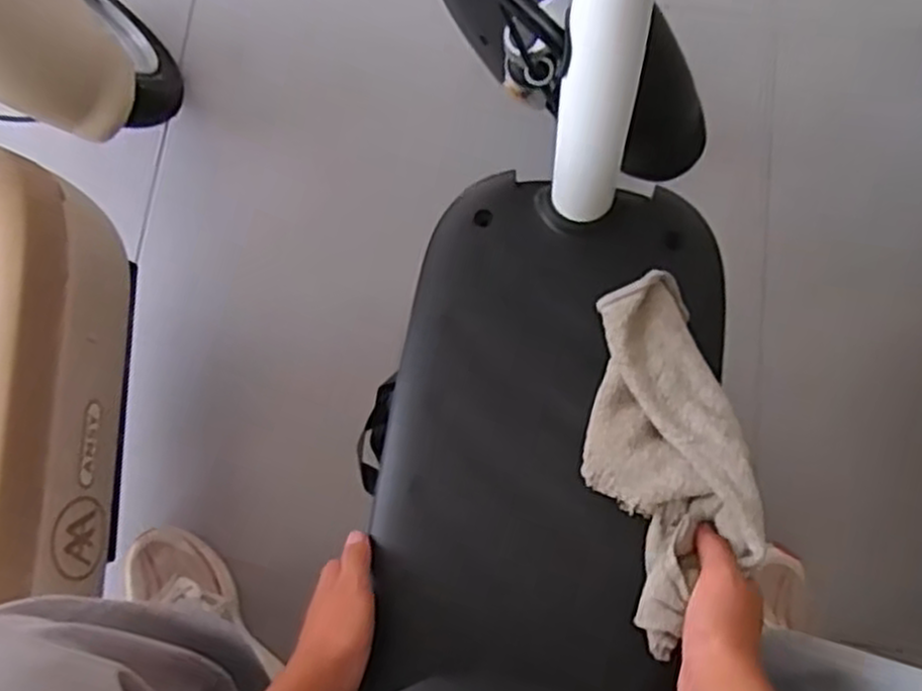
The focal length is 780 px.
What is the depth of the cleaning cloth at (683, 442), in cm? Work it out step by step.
Endpoints: (650, 270), (668, 658)
True size ≈ 28.2 cm
Apparent size = √((668 − 650)² + (658 − 270)²) = 388 px
Distance from the camera = focal length × true size ÷ apparent size = 780 × 28.2 ÷ 388 = 56.7 cm
